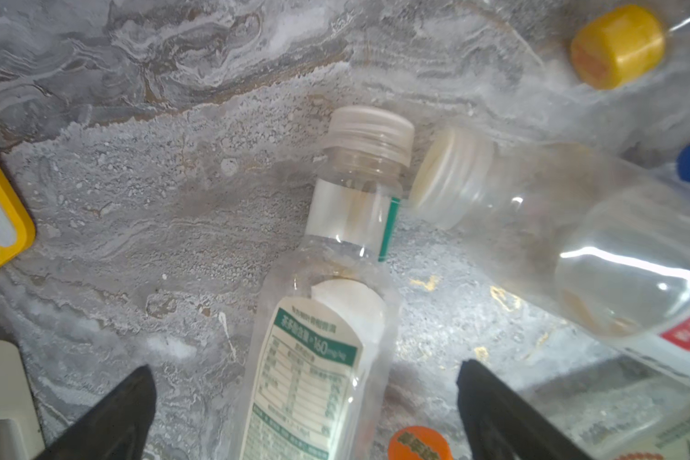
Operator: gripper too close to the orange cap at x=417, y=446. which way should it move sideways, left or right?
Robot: left
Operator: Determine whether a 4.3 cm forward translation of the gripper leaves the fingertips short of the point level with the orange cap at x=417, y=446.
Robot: nope
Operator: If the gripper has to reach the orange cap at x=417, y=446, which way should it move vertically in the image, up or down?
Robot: down
